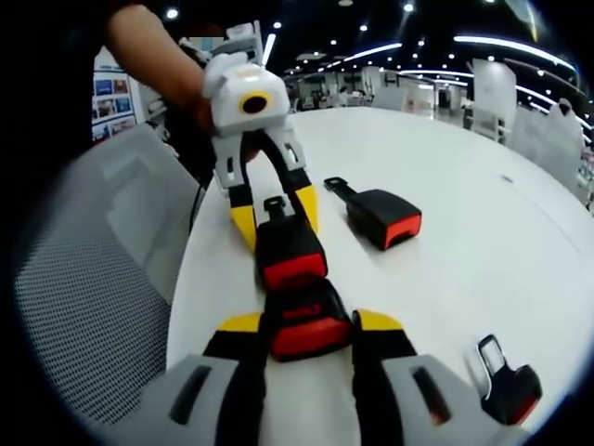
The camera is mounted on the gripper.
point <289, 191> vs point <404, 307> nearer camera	Point <404, 307>
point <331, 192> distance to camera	26.2 centimeters
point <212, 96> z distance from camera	14.0 centimeters
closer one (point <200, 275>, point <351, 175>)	Point <200, 275>
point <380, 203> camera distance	17.4 centimeters
